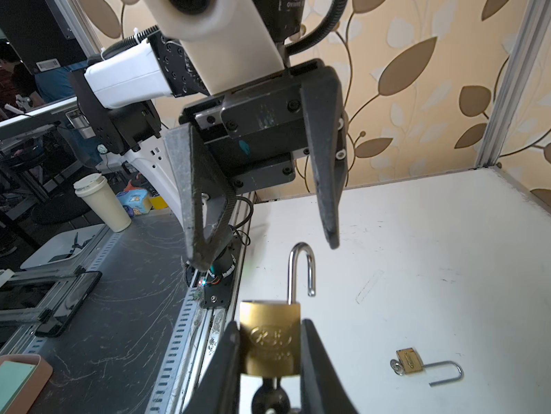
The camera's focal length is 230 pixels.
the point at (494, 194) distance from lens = 60.0 cm
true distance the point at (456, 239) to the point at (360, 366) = 34.6 cm
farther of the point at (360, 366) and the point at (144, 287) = the point at (144, 287)
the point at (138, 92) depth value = 29.1 cm
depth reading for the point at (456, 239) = 52.7 cm
